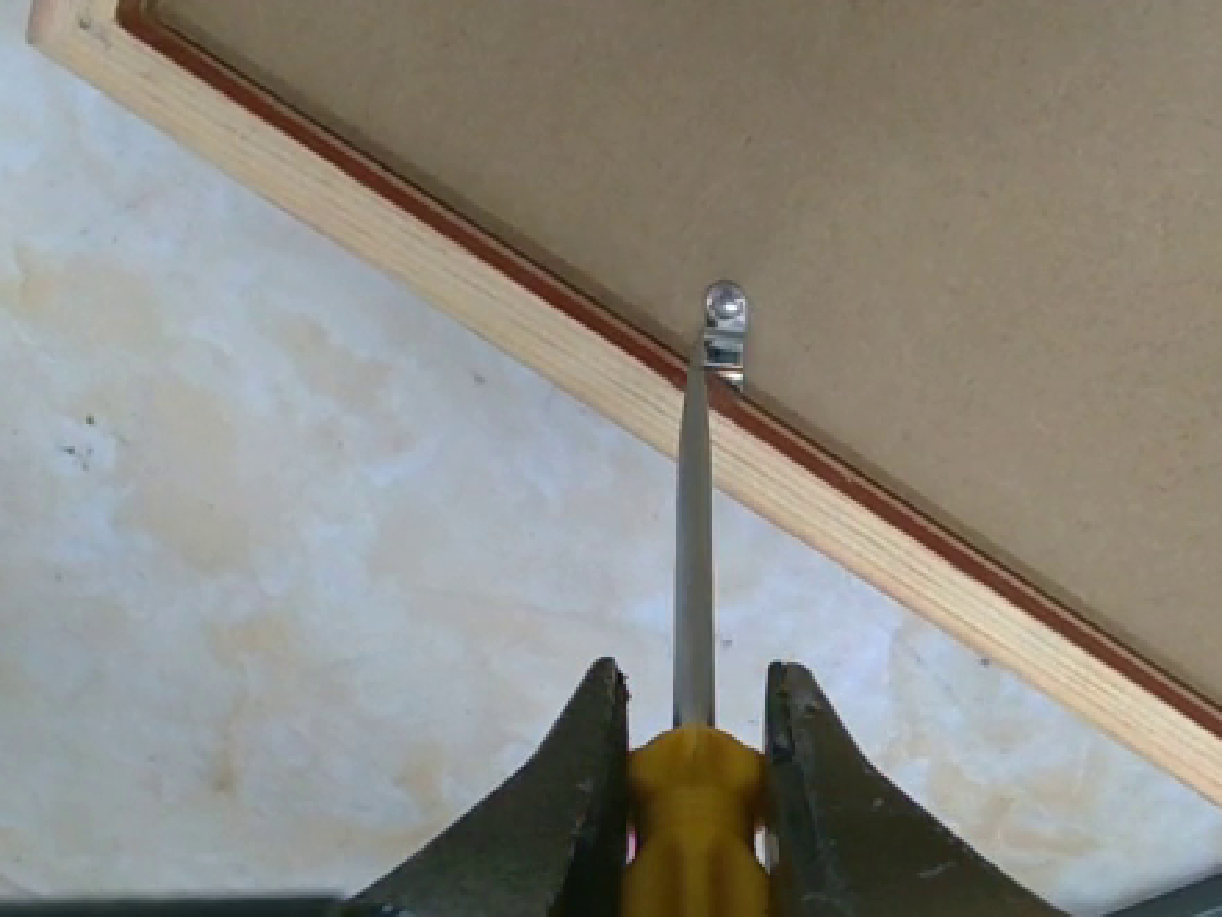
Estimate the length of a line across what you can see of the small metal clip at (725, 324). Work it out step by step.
True size ~ 1.8 cm
Edge pixels: (721, 376), (729, 280)
Size in pixels = sqrt((729 - 721)**2 + (376 - 280)**2) = 96 px
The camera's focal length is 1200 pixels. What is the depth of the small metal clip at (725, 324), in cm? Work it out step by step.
Depth = focal length * true size / size in pixels = 1200 * 1.8 / 96 = 22.5 cm
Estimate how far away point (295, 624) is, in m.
0.295
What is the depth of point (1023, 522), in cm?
23.2
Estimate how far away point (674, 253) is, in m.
0.216
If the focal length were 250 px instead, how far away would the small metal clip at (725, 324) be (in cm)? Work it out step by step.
Depth = focal length * true size / size in pixels = 250 * 1.8 / 96 = 4.7 cm
